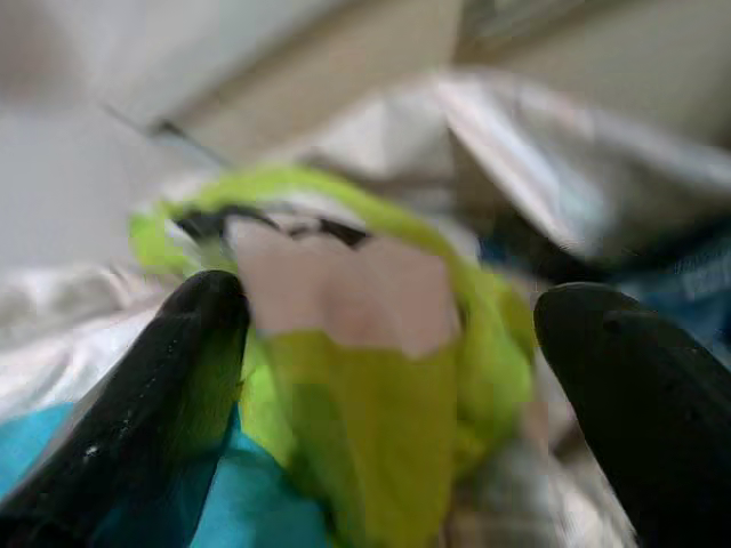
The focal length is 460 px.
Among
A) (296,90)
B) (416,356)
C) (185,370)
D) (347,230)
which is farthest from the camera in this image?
(296,90)

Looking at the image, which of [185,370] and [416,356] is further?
[416,356]

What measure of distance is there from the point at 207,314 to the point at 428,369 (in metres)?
0.042

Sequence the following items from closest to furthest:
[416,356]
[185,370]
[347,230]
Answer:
[185,370]
[416,356]
[347,230]

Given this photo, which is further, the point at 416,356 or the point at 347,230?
the point at 347,230

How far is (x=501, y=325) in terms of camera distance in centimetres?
10.9

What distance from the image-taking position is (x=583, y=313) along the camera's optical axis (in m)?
0.085

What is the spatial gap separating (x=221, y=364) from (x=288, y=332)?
0.042 feet

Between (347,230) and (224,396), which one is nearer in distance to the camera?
(224,396)

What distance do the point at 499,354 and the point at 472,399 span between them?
0.040ft

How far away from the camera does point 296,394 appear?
83 millimetres

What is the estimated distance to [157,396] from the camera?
62 millimetres

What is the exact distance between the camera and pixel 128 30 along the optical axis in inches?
14.72

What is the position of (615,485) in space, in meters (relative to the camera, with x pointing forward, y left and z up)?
(0.075, -0.041, -0.036)

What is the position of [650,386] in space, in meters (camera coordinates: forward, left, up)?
(0.068, -0.042, -0.017)

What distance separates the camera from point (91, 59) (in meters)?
0.348

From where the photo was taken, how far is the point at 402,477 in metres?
0.080

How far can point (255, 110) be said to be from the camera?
32.6cm

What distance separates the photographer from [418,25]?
0.806 ft

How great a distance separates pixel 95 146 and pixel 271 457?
33.1cm

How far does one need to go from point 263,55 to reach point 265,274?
9.20 inches

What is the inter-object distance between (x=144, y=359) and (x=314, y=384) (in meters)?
0.029

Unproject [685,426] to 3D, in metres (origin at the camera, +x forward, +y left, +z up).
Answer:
(0.062, -0.043, -0.021)
